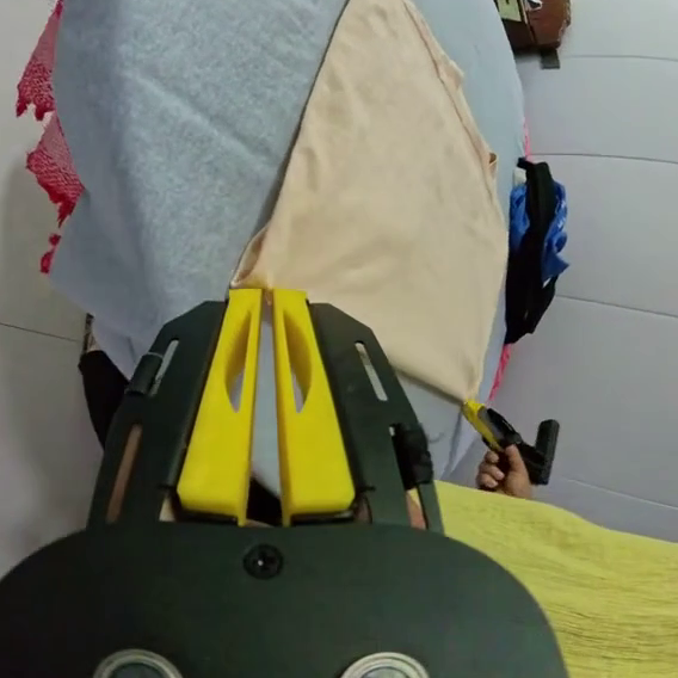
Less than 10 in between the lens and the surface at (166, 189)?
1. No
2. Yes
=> 2. Yes
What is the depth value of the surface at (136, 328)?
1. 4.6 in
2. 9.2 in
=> 2. 9.2 in
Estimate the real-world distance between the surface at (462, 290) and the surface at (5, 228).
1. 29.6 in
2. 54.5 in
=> 2. 54.5 in
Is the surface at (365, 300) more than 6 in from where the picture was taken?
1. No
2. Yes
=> 2. Yes
